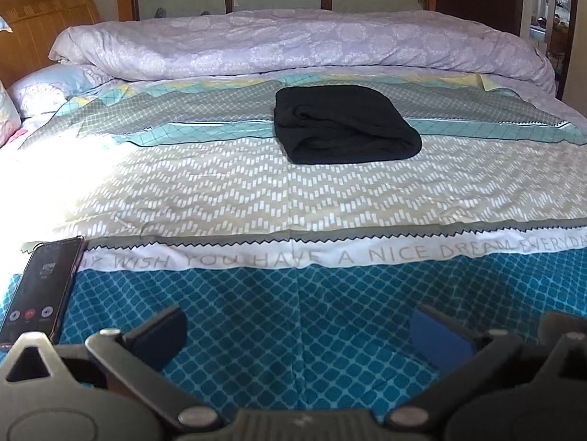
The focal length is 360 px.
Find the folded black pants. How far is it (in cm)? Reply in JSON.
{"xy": [345, 132], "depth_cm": 51.3}
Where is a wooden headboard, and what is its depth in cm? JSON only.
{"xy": [41, 27], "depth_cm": 105.0}
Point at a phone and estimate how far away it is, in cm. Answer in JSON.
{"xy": [43, 293], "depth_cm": 28.7}
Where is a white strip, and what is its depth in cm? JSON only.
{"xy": [343, 255], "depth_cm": 35.0}
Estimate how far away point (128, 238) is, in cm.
37.6
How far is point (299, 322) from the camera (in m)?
0.28
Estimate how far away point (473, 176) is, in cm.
48.9
